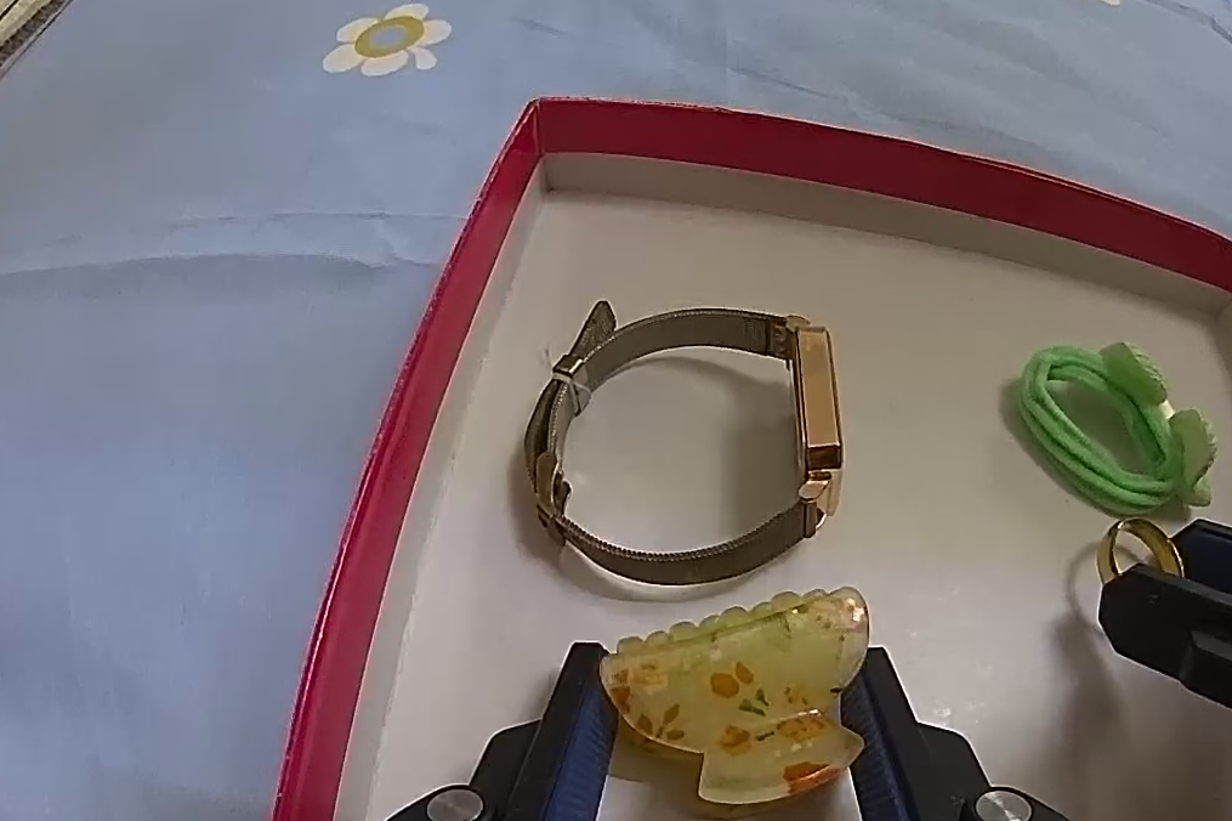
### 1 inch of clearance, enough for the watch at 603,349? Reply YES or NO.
NO

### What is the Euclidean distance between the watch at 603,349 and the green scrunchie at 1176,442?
The distance separating the watch at 603,349 and the green scrunchie at 1176,442 is roughly 5.1 inches.

